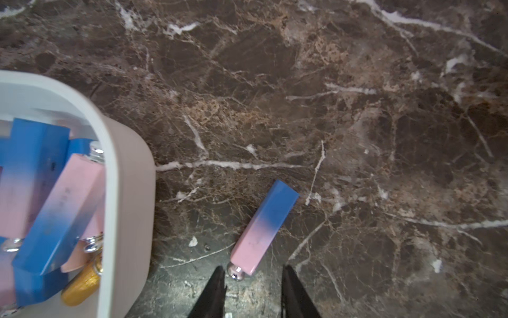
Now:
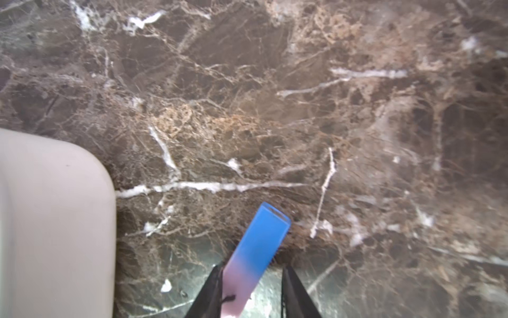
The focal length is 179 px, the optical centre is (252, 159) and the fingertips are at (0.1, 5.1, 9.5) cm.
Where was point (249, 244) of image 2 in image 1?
[269, 208]
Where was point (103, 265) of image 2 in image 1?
[149, 221]
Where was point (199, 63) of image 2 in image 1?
[226, 68]
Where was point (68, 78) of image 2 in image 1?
[111, 68]
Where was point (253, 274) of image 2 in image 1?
[271, 231]
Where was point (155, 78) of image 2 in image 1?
[190, 76]
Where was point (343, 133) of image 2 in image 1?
[332, 131]
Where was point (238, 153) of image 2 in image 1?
[254, 140]
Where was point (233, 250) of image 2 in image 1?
[252, 213]
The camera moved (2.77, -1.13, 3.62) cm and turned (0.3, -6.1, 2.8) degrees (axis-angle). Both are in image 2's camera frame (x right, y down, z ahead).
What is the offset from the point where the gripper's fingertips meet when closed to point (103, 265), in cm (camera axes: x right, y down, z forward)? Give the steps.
In image 1: (149, 221)
Lens distortion: small
Corrected for the turn = (149, 221) rotated by (-0.3, 6.1, -2.8) degrees = (176, 223)
Disparity in x = 176 - 103 = 73 px
Pixels from centre = 176 - 252 = -76 px
Depth = (focal length · move right - pixels from centre · move ahead) / disparity = (179 · 2.77 - (-76) · 3.62) / 73 = (495.83 - (-275.12)) / 73 = 770.95 / 73 = 10.6 cm
Right of the camera ≈ -8.9 cm
Down from the camera ≈ 5.9 cm
Offset = (right, down, depth) - fingertips = (-8.9, 5.9, 10.6) - (0.1, 5.1, 9.5) = (-9.0, 0.8, 1.1) cm
Between the fingers? no
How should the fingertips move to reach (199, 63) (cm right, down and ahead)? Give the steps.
In image 1: (226, 68)
Lens distortion: small
Corrected for the turn = (226, 68) rotated by (-0.3, 6.1, -2.8) degrees = (241, 71)
Disparity in x = 241 - 199 = 42 px
Pixels from centre = 241 - 252 = -11 px
Depth = (focal length · move right - pixels from centre · move ahead) / disparity = (179 · 2.77 - (-11) · 3.62) / 42 = (495.83 - (-39.82)) / 42 = 535.65 / 42 = 12.8 cm
Right of the camera ≈ -3.8 cm
Down from the camera ≈ -6.4 cm
Offset = (right, down, depth) - fingertips = (-3.8, -6.4, 12.8) - (0.1, 5.1, 9.5) = (-3.9, -11.5, 3.3) cm
Between the fingers? no
